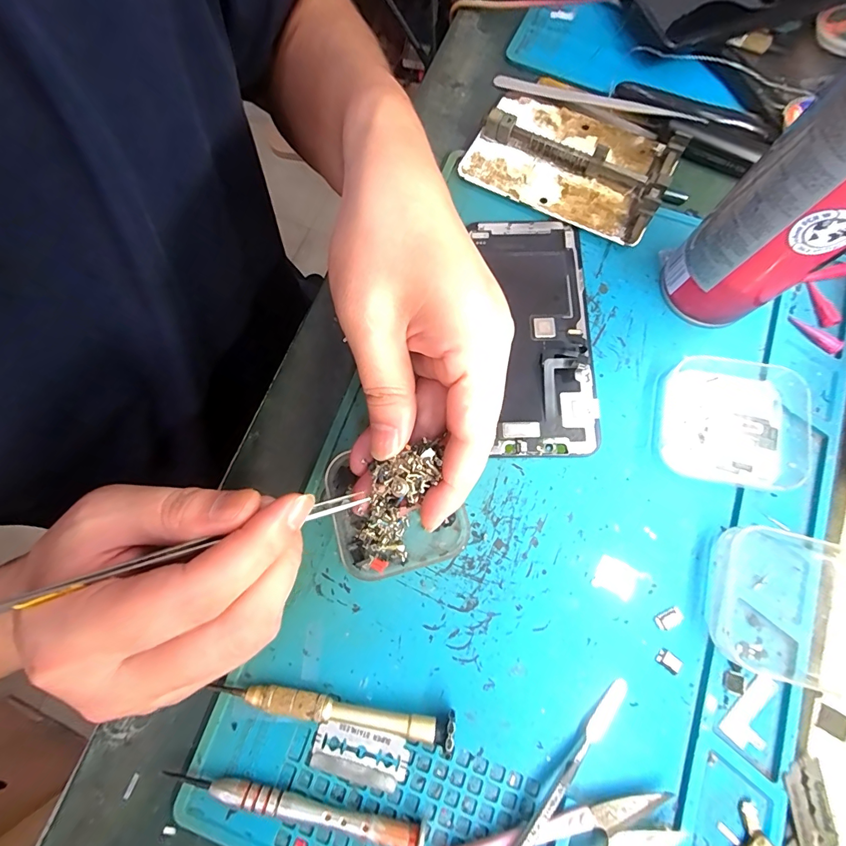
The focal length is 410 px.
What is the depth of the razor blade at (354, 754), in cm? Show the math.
Opposite edges: (312, 744), (408, 769)
Physical size ≈ 4.4 cm
Size in pixels = √((408 − 312)² + (769 − 744)²) = 99 px
Distance from the camera = focal length × physical size ÷ size in pixels = 410 × 4.4 ÷ 99 = 18.2 cm
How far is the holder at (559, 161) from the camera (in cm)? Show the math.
Opposite edges: (483, 124), (663, 196)
Physical size ≈ 11.7 cm
Size in pixels = √((663 − 483)² + (196 − 124)²) = 194 px
Distance from the camera = focal length × physical size ÷ size in pixels = 410 × 11.7 ÷ 194 = 24.7 cm
